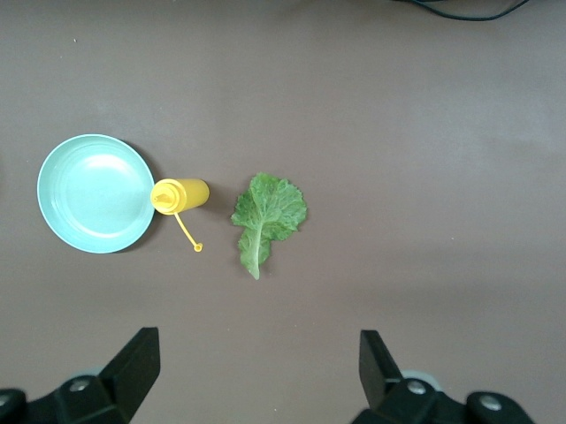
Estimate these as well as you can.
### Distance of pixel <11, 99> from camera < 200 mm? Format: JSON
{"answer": false}

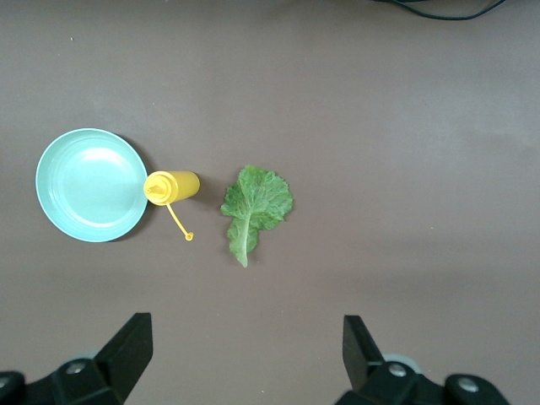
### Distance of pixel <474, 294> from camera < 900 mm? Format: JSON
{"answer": true}

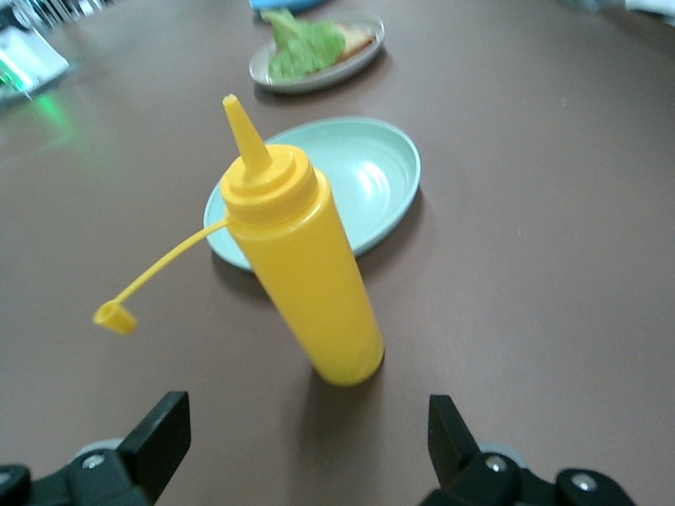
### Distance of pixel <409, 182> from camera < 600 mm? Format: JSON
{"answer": true}

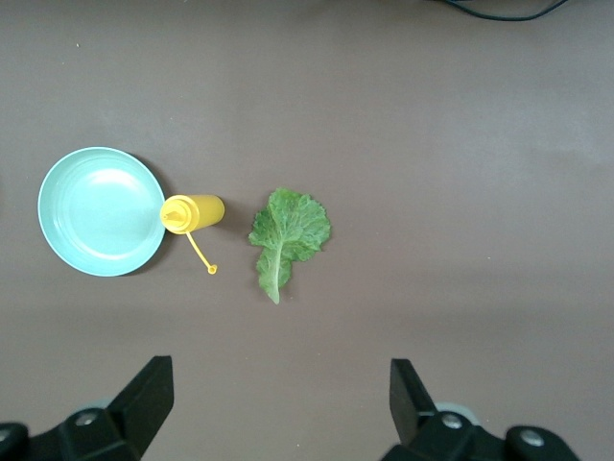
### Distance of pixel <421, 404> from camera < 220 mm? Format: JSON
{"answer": true}

